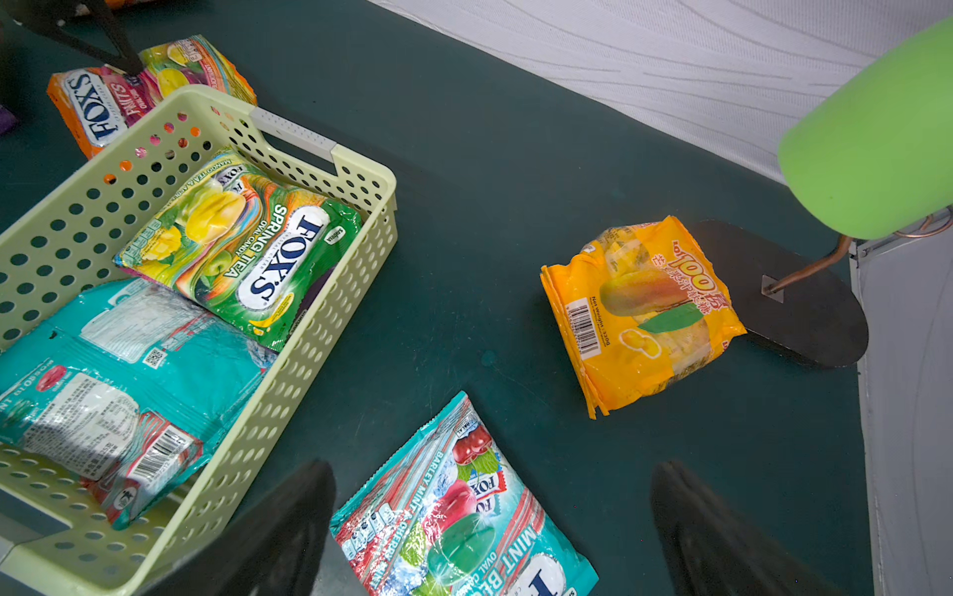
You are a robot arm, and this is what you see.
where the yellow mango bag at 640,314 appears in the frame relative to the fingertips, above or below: Above.
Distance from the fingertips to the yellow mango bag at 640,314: 25.8 cm.
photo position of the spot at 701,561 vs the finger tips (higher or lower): Lower.
